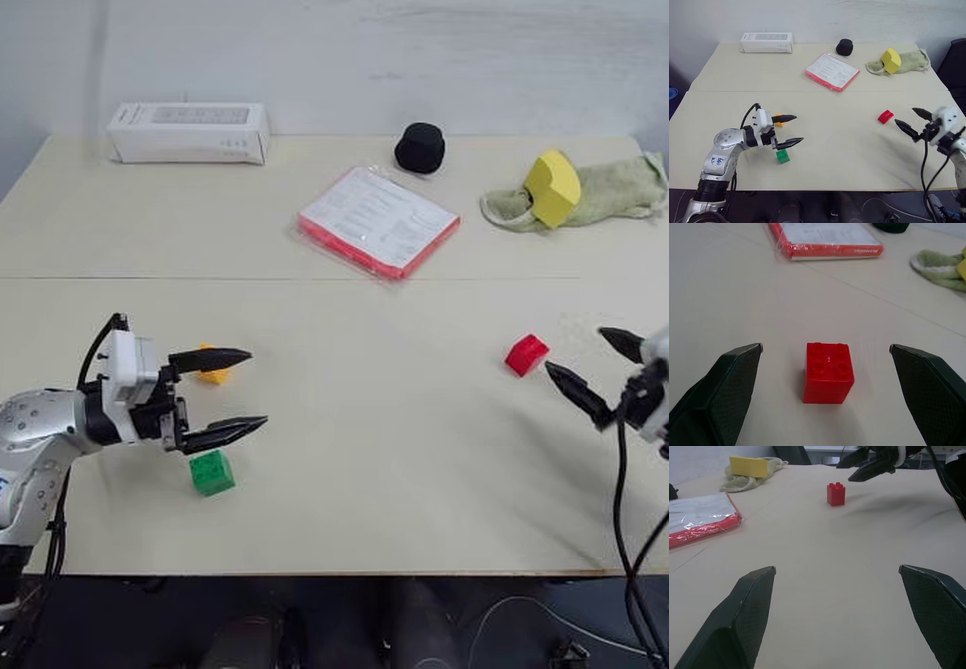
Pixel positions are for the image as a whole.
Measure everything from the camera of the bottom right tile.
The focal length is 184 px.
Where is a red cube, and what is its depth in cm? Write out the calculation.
Location: (835, 494)
Edge pixels: (836, 482), (836, 505)
Apparent span = 505 − 482 = 23 px
Actual span ≈ 5.0 cm
Depth = focal length × actual span / apparent span = 184 × 5.0 / 23 = 40.0 cm
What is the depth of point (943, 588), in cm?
6.8
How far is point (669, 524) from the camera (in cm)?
33.0
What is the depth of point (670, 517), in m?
0.35
